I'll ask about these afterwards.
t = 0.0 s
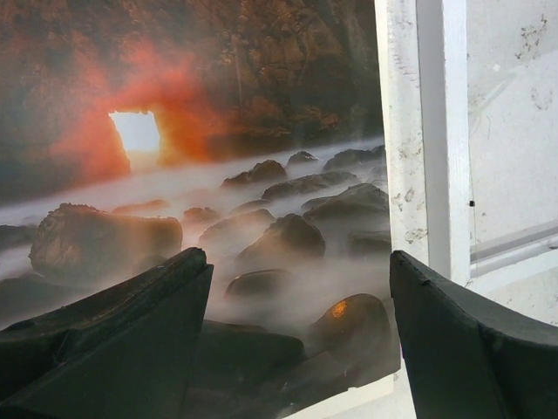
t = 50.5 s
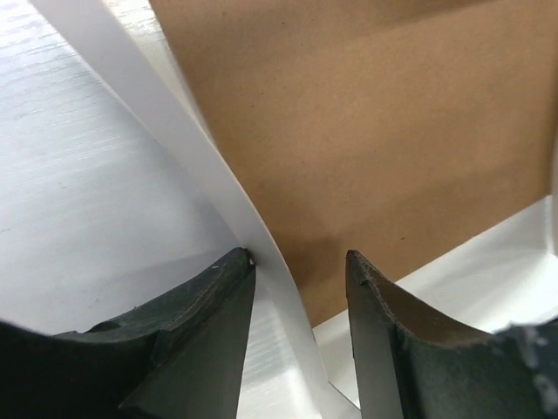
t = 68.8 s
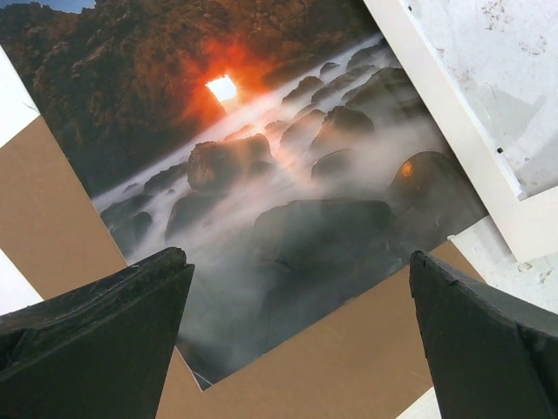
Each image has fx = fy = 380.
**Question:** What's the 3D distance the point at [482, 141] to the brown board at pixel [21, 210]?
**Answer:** About 40.1 centimeters, straight-line.

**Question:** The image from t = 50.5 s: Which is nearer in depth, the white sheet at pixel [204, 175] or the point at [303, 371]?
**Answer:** Should be the white sheet at pixel [204, 175].

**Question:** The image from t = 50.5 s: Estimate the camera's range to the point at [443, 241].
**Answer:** Approximately 18.1 centimeters.

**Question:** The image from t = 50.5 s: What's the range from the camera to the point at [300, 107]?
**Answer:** 13.8 centimeters from the camera.

